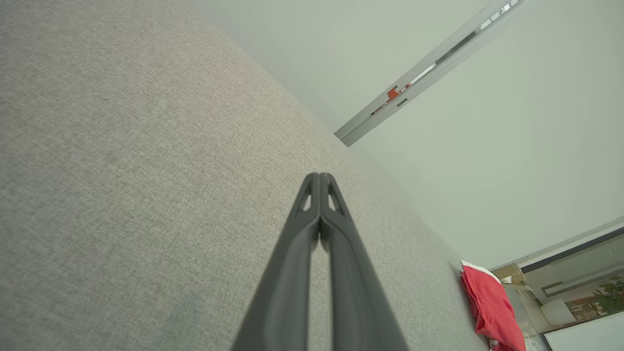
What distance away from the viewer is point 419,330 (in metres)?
0.297

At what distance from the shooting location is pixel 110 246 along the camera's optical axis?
0.447 feet

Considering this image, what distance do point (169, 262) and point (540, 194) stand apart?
116.8 cm

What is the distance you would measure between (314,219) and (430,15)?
2.361 ft

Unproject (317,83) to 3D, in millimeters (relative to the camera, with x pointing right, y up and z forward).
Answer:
(19, 259, 724)

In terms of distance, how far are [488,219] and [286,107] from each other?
0.991 meters

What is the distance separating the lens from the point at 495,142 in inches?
29.76

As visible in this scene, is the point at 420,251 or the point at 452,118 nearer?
the point at 420,251

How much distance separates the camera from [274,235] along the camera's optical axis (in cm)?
21.9

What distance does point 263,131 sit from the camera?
0.968ft

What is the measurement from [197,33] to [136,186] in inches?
10.28

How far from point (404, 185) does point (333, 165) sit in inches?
23.98

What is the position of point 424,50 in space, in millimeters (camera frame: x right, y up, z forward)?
(309, 320, 636)

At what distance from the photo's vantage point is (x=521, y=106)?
26.92 inches

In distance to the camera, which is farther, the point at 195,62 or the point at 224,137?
the point at 195,62

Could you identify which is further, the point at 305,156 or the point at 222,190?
the point at 305,156

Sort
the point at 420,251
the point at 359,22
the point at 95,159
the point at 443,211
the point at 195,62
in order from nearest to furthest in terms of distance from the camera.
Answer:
the point at 95,159 < the point at 195,62 < the point at 420,251 < the point at 359,22 < the point at 443,211

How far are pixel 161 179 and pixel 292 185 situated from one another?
0.442ft

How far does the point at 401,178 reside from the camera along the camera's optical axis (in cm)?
88.0

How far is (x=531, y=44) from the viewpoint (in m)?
0.592

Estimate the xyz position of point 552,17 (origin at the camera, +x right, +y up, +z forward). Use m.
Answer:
(0.606, 0.378, 0.553)

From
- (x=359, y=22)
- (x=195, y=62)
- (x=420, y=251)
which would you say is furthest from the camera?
(x=359, y=22)

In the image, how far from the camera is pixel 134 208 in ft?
0.505
